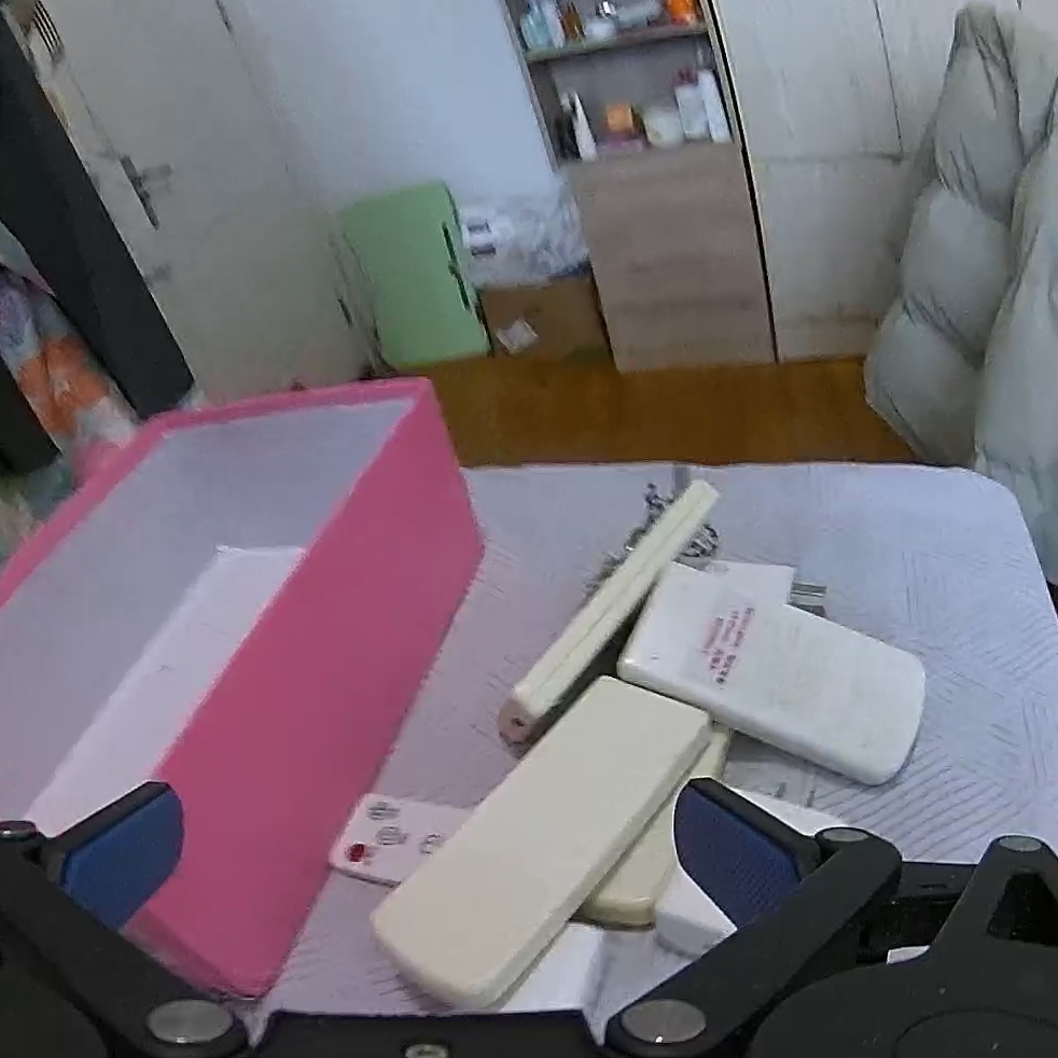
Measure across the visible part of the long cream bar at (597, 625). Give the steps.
True size ≈ 14.3 cm
Edge pixels: (503, 736), (713, 489)
Size in pixels = √((713 − 503)² + (736 − 489)²) = 324 px
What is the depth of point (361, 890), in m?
0.31
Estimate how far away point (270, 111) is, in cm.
208.3
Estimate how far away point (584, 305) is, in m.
2.09
